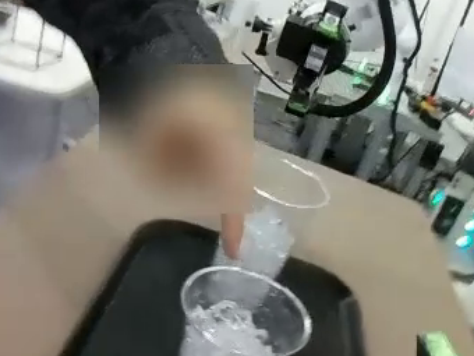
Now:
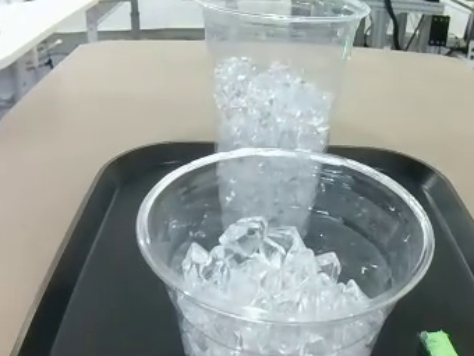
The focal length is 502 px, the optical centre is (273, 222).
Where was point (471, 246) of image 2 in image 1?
[357, 350]
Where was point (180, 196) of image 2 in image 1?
[201, 282]
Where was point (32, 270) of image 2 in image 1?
[82, 281]
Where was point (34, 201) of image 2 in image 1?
[86, 233]
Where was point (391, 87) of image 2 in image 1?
[352, 217]
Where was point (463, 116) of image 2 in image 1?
[397, 256]
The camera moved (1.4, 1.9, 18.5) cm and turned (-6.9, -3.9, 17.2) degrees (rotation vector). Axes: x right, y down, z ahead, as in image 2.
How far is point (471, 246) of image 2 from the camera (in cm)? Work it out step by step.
Match in image 1: (357, 350)
Lens distortion: too large to triangulate
Depth by eye ≈ 31.5 cm
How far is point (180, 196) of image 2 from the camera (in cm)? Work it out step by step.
Match in image 1: (201, 282)
Lens distortion: small
With the camera's turn undone = (201, 282) rotated by (6.9, 3.9, -17.2) degrees = (247, 235)
Parallax in x = 247 − 180 = 67 px
Pixels from centre = 247 − 273 = -26 px
Depth = (focal length × move right − pixels from centre × move ahead) ÷ parallax = (502 × 1.4 − (-26) × 18.5) ÷ 67 = (702.8 − (-481)) ÷ 67 = 1183.8 ÷ 67 = 17.7 cm
